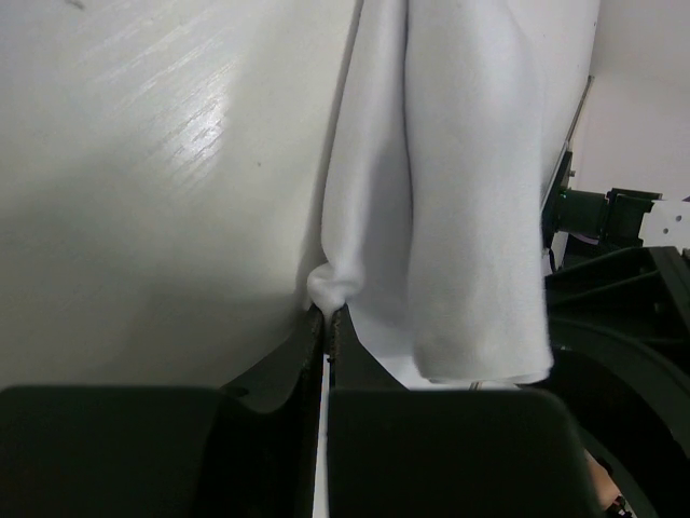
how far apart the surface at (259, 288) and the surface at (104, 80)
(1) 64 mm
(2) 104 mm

(1)

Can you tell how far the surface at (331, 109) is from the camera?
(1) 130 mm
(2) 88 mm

(1)

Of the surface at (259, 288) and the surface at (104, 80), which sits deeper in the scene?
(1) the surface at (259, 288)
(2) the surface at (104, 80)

(1)

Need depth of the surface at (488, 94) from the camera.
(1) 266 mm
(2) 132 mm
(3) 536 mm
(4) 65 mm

(2)

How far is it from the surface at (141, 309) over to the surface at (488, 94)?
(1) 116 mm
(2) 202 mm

(1)

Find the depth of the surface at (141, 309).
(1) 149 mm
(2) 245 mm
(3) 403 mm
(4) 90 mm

(4)

